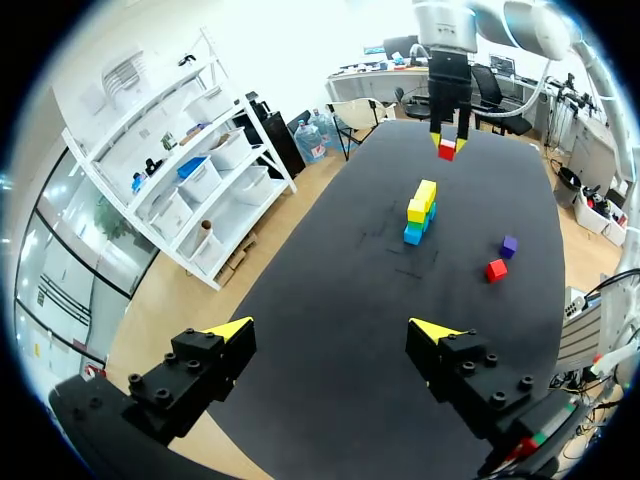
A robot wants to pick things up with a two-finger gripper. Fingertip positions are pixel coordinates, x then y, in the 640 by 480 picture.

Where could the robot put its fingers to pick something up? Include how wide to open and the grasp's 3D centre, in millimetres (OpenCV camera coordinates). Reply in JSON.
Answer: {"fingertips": [[403, 203], [438, 217]], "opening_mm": 80, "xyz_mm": [179, -68, 384]}

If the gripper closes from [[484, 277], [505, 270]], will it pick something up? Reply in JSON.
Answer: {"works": true}

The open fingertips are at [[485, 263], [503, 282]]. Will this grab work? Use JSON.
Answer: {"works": true}

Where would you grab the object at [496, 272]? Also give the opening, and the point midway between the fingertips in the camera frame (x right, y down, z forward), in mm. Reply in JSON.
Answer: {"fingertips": [[478, 277], [509, 269]], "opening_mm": 78, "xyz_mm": [311, 55, 304]}

